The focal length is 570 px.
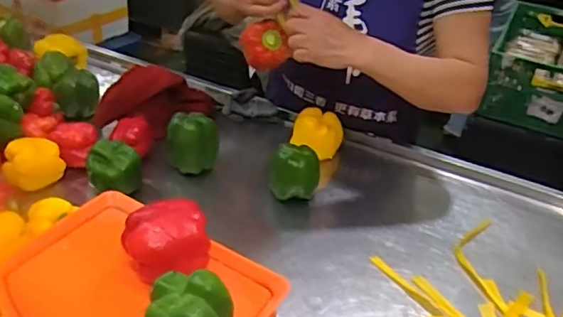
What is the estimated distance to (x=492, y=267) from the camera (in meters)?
0.895

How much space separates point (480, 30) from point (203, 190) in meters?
0.576

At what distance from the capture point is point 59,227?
0.693 m

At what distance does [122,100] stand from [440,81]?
585mm

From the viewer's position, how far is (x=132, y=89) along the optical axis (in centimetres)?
108.1

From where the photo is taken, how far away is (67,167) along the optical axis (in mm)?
998

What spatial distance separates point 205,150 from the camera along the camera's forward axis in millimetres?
1017

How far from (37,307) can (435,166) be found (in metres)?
0.800

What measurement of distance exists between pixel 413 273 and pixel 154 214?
431 mm

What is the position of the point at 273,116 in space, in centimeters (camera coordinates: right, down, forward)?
(-1.7, -9.0, 120.1)

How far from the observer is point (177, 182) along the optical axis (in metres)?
1.054

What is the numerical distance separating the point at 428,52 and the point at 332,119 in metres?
0.214

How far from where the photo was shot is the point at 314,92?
1.153 metres

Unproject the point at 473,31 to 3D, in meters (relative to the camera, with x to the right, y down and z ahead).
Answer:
(0.340, -0.224, 0.999)

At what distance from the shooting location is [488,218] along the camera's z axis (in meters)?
1.000

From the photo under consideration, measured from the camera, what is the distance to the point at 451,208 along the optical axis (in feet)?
3.298

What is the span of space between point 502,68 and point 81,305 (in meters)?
1.536

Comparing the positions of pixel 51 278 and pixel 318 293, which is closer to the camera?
pixel 51 278

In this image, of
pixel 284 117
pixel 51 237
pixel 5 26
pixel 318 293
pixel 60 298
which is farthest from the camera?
pixel 5 26

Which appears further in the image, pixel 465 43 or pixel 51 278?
pixel 465 43

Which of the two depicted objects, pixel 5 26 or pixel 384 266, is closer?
pixel 384 266

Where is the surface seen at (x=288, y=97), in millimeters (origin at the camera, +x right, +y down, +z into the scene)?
(16, -128, 1180)

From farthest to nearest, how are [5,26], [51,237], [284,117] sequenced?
[5,26] → [284,117] → [51,237]
